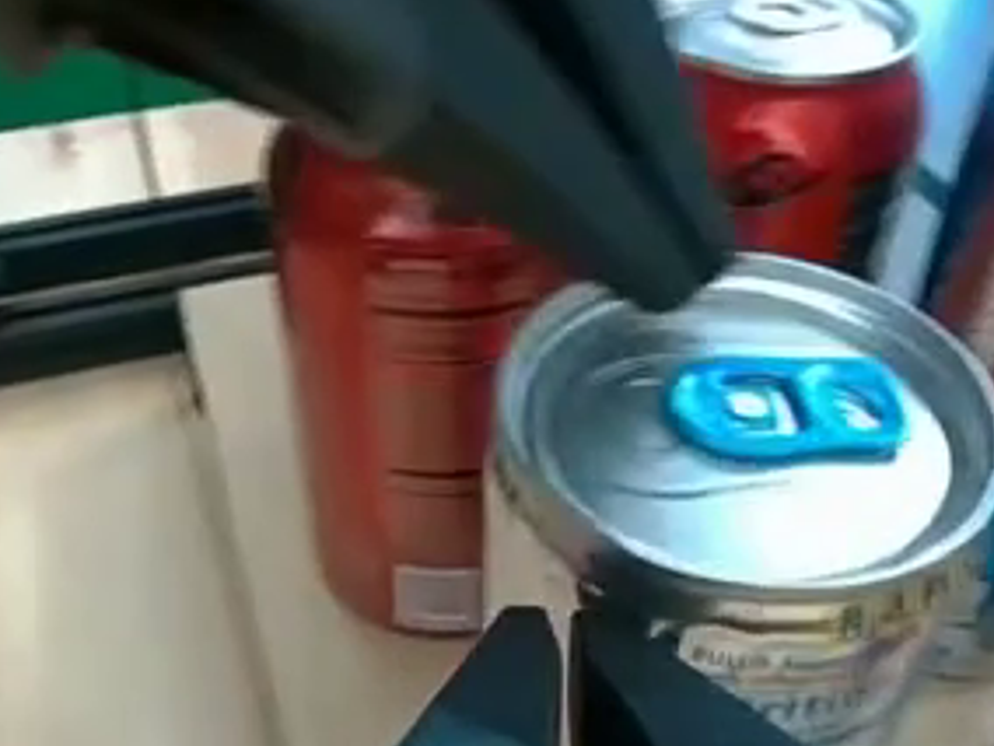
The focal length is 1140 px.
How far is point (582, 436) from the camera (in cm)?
11.7
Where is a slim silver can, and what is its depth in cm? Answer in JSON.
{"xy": [750, 453], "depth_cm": 11.2}
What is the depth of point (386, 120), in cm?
11.1
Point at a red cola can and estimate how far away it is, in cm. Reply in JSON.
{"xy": [789, 33], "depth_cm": 20.6}
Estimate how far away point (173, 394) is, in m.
0.391
